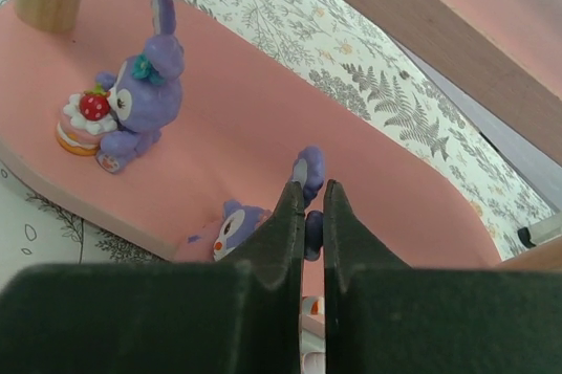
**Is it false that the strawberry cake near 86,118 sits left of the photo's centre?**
no

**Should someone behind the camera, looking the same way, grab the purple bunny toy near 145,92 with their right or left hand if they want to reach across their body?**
right

